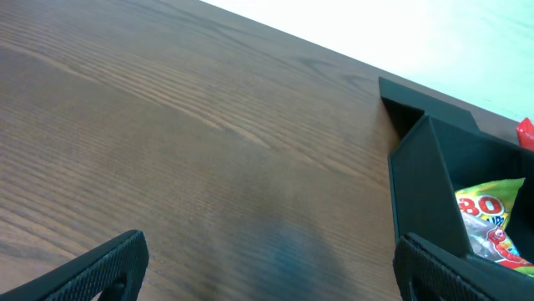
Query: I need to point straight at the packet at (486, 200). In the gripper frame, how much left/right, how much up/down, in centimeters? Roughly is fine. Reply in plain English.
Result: Go 26 cm to the right and 12 cm down.
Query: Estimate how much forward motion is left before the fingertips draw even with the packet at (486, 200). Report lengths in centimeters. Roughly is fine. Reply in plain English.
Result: Approximately 19 cm.
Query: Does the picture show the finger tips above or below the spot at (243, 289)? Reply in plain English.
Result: The finger tips appear above the spot at (243, 289) in the picture.
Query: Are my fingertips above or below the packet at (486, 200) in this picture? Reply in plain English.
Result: In the picture, the fingertips are below the packet at (486, 200).
